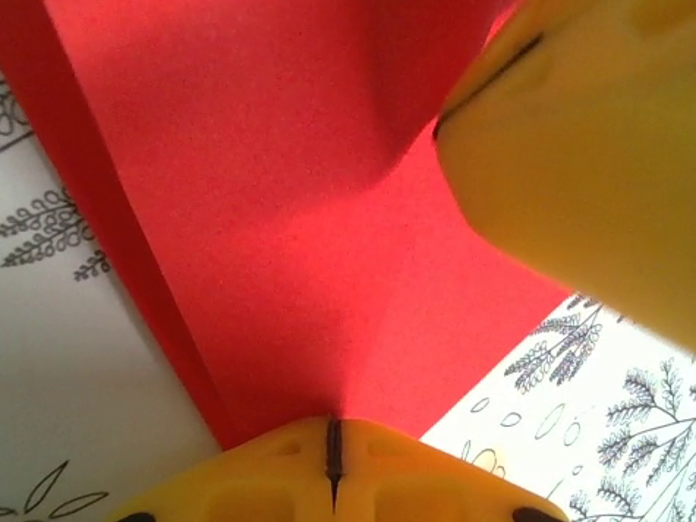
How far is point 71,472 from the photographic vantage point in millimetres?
72

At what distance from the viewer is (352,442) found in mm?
82

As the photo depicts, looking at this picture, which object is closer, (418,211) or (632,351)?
(418,211)

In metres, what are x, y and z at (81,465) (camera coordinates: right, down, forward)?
(-0.035, 0.026, 0.073)

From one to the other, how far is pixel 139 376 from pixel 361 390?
37mm

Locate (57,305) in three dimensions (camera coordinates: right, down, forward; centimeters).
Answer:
(-3.5, 0.5, 6.7)

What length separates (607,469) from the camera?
0.156 meters

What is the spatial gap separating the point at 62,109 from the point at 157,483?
5.2 centimetres

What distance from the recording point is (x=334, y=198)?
0.277 ft

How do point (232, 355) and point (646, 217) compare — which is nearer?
point (646, 217)

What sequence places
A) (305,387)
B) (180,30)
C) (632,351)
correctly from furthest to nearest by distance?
(632,351)
(305,387)
(180,30)

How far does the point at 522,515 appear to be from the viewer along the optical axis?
0.209 ft

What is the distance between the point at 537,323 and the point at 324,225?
62mm

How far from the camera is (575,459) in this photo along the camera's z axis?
0.477ft

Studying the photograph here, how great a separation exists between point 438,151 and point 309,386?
4.4 centimetres

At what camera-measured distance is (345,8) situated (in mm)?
79

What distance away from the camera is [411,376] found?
0.339 ft

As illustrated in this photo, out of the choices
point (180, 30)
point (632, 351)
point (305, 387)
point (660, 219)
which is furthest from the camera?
point (632, 351)

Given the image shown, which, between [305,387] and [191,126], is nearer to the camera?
[191,126]

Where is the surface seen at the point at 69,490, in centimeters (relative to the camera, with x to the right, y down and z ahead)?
(-3.6, 3.0, 7.3)

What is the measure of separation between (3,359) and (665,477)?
0.186m

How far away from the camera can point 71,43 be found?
6.0 centimetres
